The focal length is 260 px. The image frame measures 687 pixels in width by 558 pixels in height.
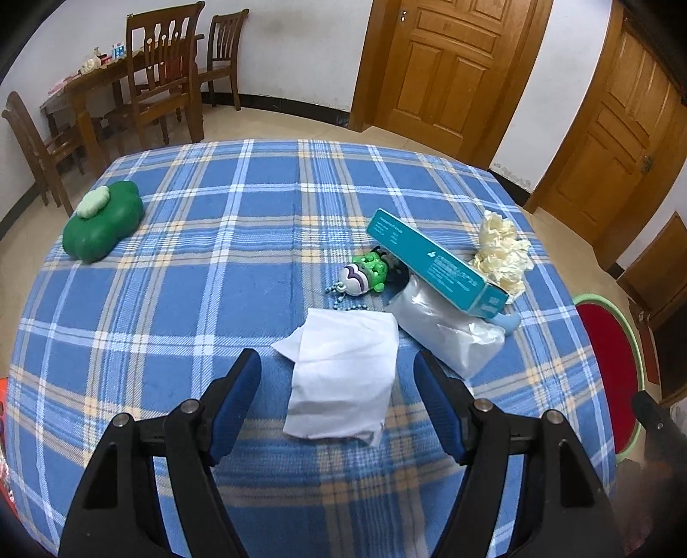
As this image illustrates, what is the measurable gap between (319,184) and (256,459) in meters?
0.228

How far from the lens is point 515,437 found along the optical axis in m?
0.060

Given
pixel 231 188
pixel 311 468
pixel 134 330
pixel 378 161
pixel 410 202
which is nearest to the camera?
pixel 311 468

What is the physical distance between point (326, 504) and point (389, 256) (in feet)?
0.521

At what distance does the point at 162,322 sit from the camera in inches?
5.51

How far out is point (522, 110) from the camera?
1003 millimetres

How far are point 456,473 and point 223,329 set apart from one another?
16.1 cm

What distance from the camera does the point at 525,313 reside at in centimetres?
18.3

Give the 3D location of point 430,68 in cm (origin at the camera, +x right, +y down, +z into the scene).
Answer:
(59.4, -142.1, 123.1)

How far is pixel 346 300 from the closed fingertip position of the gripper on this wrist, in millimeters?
46

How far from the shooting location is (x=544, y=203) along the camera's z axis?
4.864 ft

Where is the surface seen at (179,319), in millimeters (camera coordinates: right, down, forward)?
(-101, 22, 143)

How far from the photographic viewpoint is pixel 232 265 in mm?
172

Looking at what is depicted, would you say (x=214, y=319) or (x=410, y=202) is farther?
(x=410, y=202)

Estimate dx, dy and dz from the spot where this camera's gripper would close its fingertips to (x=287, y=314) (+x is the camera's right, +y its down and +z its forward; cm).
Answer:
(-3.2, -1.6, 2.7)

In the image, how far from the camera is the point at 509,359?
157 millimetres

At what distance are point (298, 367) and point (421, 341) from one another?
79 millimetres

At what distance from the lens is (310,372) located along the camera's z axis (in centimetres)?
10.7

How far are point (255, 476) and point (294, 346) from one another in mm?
74

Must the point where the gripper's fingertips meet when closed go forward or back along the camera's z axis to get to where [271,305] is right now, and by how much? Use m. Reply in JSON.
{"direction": "forward", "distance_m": 0.029}

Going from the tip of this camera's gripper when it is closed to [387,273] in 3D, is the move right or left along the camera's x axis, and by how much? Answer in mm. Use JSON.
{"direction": "right", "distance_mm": 31}

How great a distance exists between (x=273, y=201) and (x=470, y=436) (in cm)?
21.6

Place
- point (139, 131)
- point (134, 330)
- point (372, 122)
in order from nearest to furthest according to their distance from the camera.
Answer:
1. point (134, 330)
2. point (139, 131)
3. point (372, 122)

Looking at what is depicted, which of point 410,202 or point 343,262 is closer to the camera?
point 343,262

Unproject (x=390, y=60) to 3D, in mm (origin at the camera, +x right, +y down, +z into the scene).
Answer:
(343, -1518, 1287)

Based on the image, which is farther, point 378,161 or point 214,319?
point 378,161

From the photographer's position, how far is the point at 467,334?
5.18 inches
